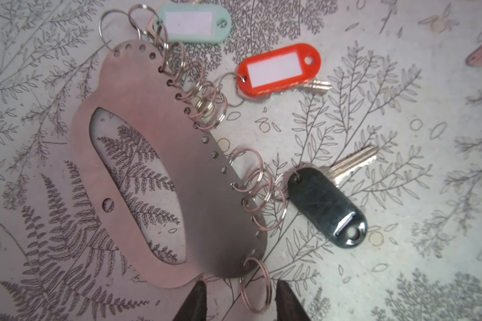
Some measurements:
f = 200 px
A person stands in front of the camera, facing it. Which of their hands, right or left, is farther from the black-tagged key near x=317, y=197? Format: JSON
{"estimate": "right"}
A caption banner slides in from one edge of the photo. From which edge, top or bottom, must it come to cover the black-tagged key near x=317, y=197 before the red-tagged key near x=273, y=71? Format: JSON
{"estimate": "bottom"}
